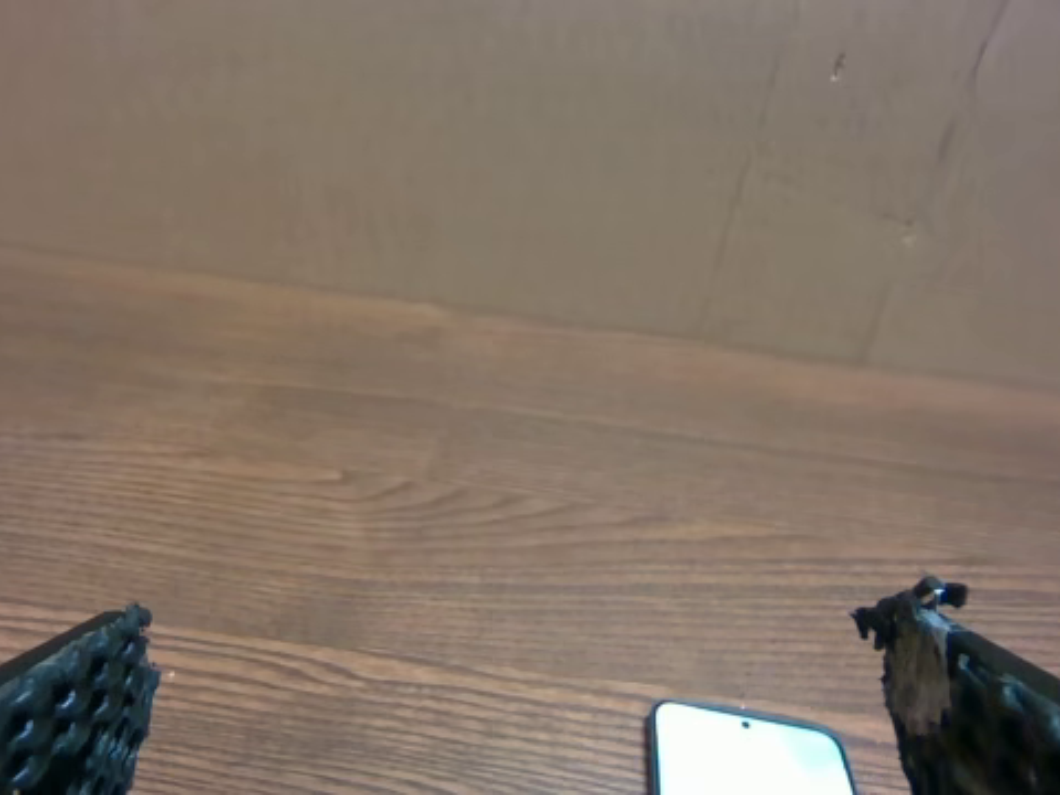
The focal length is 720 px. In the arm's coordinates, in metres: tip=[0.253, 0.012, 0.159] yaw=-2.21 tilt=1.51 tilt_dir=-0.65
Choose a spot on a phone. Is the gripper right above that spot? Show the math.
Phone: at (736, 751)
Where the gripper would land: below the image
Offset right in the image ≈ 0.117 m
Offset up in the image ≈ 0.104 m
Image right, in the arm's axes = (cos(yaw), sin(yaw)) = (cos(-2.21), sin(-2.21)) = (-0.597, -0.803)
Image up, in the arm's axes = (-sin(yaw), cos(yaw)) = (0.803, -0.597)
Move = offset right * image right + offset up * image up = 0.117 * (-0.597, -0.803) + 0.104 * (0.803, -0.597) = (0.014, -0.156) m
Target = tip + move = (0.253, 0.012) + (0.014, -0.156) = (0.267, -0.144) m
Distance to move = sqrt(0.014^2 + (-0.156)^2) = 0.157 m
Lined up (within 0.02 m)? 0.157 >= 0.02, so no
